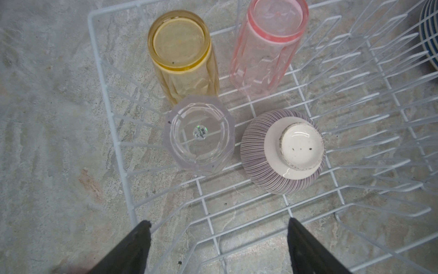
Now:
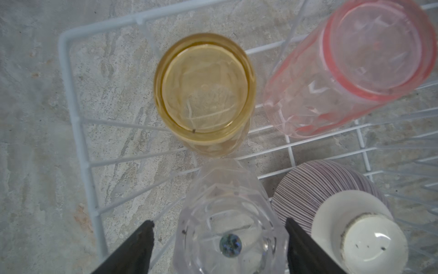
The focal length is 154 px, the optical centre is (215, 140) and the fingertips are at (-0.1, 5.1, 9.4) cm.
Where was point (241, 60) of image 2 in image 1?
[201, 25]
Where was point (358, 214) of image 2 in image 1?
[289, 124]
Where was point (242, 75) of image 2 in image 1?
[203, 33]
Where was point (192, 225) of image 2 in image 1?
[176, 120]
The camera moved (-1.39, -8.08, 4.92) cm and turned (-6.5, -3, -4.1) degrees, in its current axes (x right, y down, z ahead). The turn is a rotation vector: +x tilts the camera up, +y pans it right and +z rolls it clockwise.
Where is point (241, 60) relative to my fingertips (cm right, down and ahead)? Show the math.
Same point in image 1: (201, 25)
Lens distortion: small, but non-square pixels can throw off triangulation
Estimated depth ~ 9.1 cm
Right of the camera ~ 1.5 cm
Down from the camera ~ -4.4 cm
From the fingertips = (right, down, depth) - fingertips = (1.5, -4.4, 9.1) - (-0.1, 5.1, 9.4) = (1.6, -9.5, -0.3) cm
Between the fingers? no
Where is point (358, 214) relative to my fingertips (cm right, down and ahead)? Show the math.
Same point in image 1: (289, 124)
Lens distortion: small
With the camera's turn undone = (289, 124) rotated by (6.5, 3, 4.1) degrees = (302, 111)
Disparity in y = 111 - 214 = -103 px
Pixels from centre = 111 - 140 = -29 px
Depth = (focal length * move down - pixels from centre * move ahead) / disparity = (154 * (-8.08) - (-29) * 4.92) / (-103) = (-1244.32 - (-142.68)) / (-103) = -1101.64 / (-103) = 10.7 cm
Right of the camera ~ 10.0 cm
Down from the camera ~ 4.8 cm
From the fingertips = (right, down, depth) - fingertips = (10.0, 4.8, 10.7) - (-0.1, 5.1, 9.4) = (10.1, -0.3, 1.3) cm
Between the fingers? no
